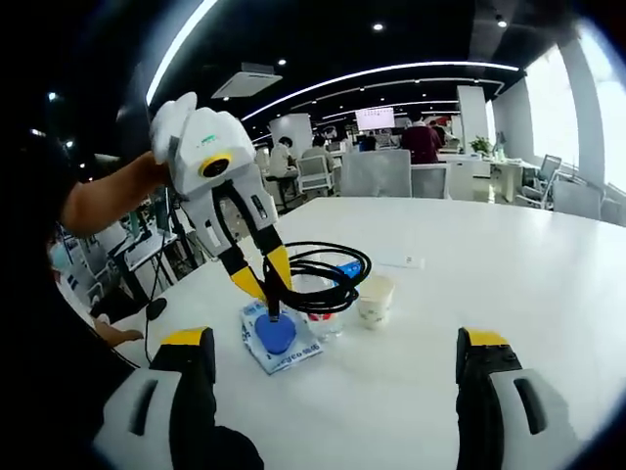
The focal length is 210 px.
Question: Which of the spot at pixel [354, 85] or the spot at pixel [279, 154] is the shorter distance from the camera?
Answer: The spot at pixel [279, 154].

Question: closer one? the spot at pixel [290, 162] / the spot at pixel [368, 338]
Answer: The spot at pixel [368, 338].

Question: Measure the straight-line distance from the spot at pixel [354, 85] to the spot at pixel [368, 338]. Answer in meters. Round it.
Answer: Around 5.7 m.

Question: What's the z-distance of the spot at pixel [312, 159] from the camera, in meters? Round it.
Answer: Around 3.1 m.

